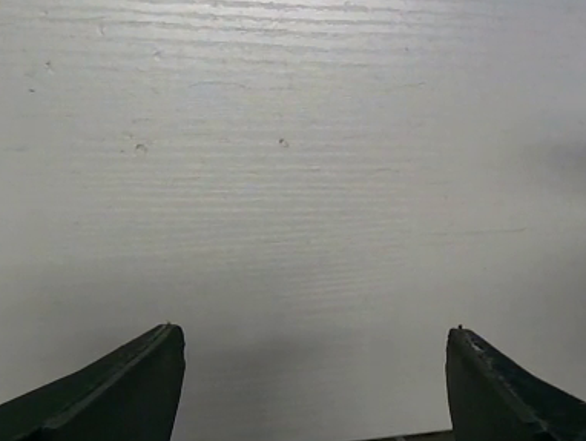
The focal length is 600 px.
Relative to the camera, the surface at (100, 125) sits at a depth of 0.23 metres.
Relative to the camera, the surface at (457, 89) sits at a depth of 0.25 metres.
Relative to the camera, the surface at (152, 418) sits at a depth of 0.12 metres.
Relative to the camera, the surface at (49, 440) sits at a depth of 0.08 metres.
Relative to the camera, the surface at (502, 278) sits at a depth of 0.26 metres.
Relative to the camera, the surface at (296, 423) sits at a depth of 0.26 metres.
